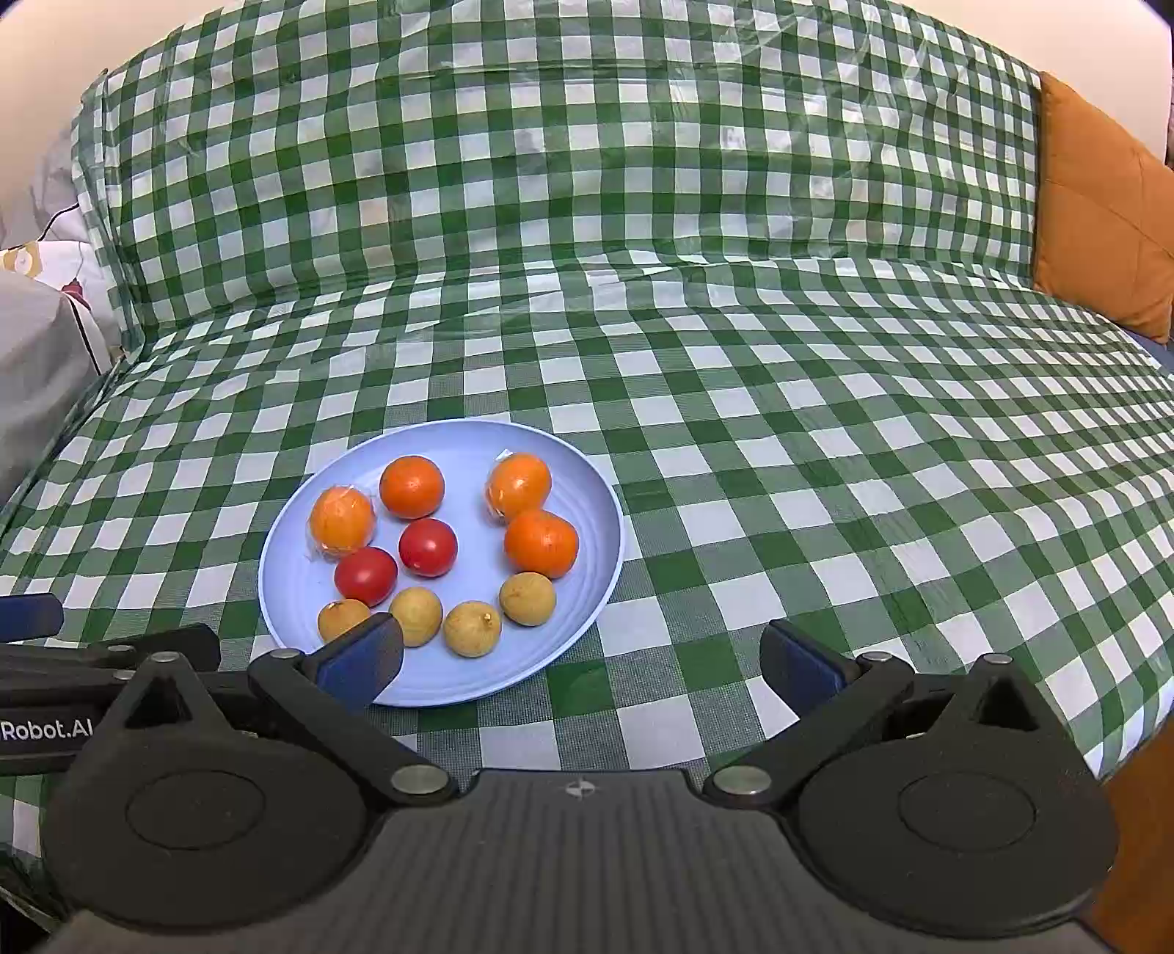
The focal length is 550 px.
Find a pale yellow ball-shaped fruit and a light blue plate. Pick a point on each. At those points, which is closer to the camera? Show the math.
Pale yellow ball-shaped fruit: at (417, 610), depth ≈ 24.8 cm
Light blue plate: at (467, 448), depth ≈ 35.2 cm
Depths: 24.8 < 35.2
Answer: pale yellow ball-shaped fruit
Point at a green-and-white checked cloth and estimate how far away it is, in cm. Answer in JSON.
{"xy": [874, 419], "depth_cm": 38.8}
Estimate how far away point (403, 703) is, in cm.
21.3
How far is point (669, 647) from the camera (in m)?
0.256
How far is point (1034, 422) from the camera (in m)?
0.402
